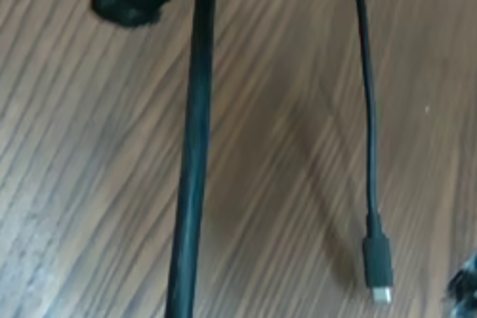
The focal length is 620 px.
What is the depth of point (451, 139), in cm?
33.8
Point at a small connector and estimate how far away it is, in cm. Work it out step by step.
Position in the image: (378, 256)
Opposite edges: (372, 212), (381, 301)
Span in pixels = sqrt((381 - 372)^2 + (301 - 212)^2) = 89 px
Physical span ≈ 4.4 cm
Distance from the camera = focal length * physical span / span in pixels = 620 * 4.4 / 89 = 30.7 cm
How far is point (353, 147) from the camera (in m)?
0.33
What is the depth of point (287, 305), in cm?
29.1
